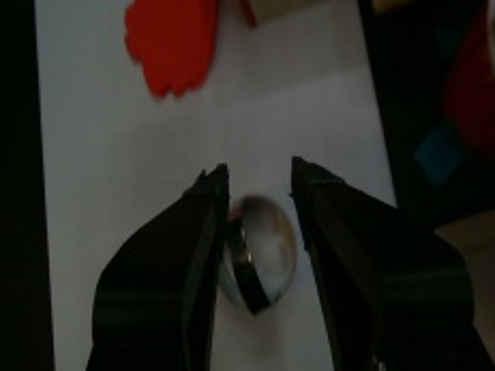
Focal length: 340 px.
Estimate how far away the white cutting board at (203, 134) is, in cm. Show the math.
True size: about 26.3 cm
Endpoints: (44, 144), (380, 125)
Size in the image = sqrt((380 - 44)^2 + (144 - 125)^2) = 337 px
Distance = focal length * true size / size in the image = 340 * 26.3 / 337 = 26.5 cm
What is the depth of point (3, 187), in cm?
28.0
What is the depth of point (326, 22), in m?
0.247
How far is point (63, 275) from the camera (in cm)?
25.7
